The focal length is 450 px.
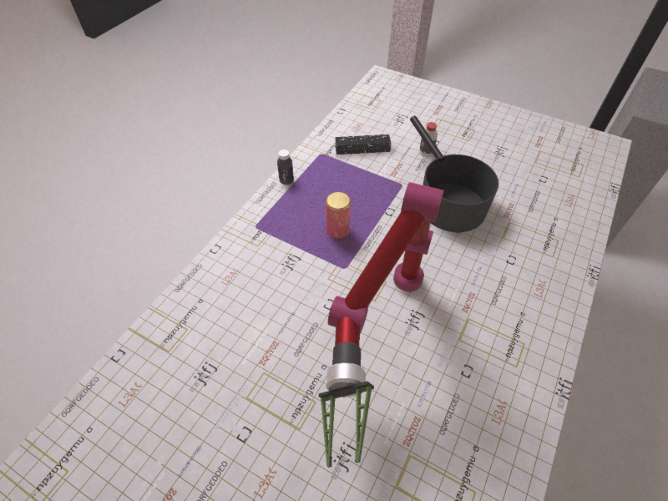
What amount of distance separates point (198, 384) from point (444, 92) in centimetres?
132.9

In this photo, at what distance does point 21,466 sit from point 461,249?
1113mm

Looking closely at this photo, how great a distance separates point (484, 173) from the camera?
4.246ft

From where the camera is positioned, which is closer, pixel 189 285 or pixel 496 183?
pixel 189 285

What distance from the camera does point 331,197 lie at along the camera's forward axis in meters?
1.186

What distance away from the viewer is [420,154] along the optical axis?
4.827 ft

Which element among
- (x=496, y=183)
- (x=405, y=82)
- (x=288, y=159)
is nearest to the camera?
(x=496, y=183)

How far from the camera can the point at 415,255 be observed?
1052mm

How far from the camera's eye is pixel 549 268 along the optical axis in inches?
47.10

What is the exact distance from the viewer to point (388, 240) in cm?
80.1

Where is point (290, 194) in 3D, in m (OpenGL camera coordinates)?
(-0.132, 0.167, -1.362)

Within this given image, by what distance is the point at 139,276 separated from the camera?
2.166 metres

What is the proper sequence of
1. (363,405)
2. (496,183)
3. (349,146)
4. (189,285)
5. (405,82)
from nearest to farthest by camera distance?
(363,405), (189,285), (496,183), (349,146), (405,82)

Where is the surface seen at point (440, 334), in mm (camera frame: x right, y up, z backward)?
(253, -200, -1078)

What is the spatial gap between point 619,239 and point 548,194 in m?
1.252

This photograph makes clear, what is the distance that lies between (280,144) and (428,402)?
2.099m

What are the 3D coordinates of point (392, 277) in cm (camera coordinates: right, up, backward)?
(15.1, -7.1, -117.8)

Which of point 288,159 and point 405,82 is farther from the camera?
point 405,82

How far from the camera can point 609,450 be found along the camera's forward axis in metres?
1.687

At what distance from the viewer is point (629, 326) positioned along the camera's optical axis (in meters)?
2.002

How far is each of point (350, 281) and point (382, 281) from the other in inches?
13.99

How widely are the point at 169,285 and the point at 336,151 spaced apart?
26.24 inches

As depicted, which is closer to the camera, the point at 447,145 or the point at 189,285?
the point at 189,285
